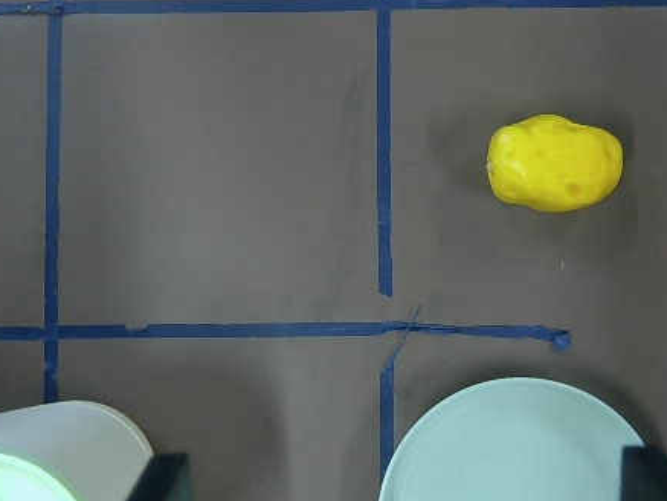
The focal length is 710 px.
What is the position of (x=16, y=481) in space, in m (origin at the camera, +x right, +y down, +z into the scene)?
(-0.154, 0.112, 0.354)

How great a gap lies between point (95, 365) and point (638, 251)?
0.400 meters

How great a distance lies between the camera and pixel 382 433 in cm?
51.5

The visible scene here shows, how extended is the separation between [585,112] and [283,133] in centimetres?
22.0

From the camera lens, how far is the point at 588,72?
1.638 feet

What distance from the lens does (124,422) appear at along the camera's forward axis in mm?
488

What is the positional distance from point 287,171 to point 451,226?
125 millimetres

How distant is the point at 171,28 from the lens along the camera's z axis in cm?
51.0

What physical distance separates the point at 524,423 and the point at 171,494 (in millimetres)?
404

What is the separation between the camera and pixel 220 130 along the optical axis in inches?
20.14

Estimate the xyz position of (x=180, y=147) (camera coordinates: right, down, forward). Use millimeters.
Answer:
(-111, -75, 513)

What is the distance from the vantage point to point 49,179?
51.8cm

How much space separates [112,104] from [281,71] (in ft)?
0.414

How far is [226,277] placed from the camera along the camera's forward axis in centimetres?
51.5

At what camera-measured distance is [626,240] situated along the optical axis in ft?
1.648

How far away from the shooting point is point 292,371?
1.691 ft

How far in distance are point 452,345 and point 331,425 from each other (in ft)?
0.340

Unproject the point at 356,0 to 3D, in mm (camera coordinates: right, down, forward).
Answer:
(17, -182, 504)
